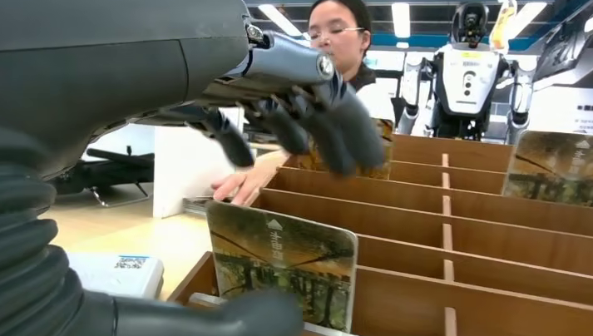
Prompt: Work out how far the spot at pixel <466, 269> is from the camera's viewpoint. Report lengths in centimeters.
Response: Depth: 14.4 cm.

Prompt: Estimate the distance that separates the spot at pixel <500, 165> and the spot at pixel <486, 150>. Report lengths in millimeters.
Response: I'd say 11 mm.

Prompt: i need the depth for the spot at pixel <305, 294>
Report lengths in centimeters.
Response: The camera is 12.6 cm from the spot at pixel <305, 294>.

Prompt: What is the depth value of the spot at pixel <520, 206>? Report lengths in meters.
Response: It's roughly 0.178 m from the lens.

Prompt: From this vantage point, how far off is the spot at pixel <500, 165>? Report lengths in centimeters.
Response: The depth is 21.7 cm.

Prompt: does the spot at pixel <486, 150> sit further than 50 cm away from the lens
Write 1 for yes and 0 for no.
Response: 0

